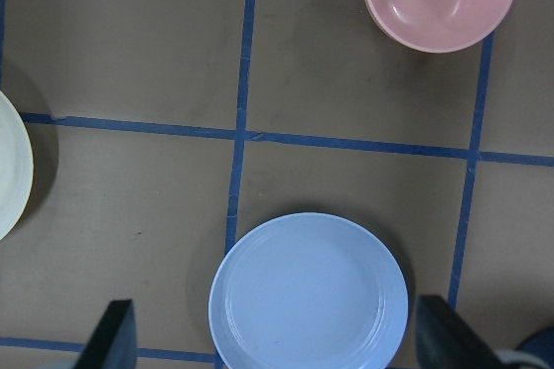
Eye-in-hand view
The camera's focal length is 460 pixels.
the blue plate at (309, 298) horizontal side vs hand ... right
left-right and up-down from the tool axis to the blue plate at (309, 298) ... 6.1 cm right, 14.0 cm down
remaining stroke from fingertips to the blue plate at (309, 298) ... 30.9 cm
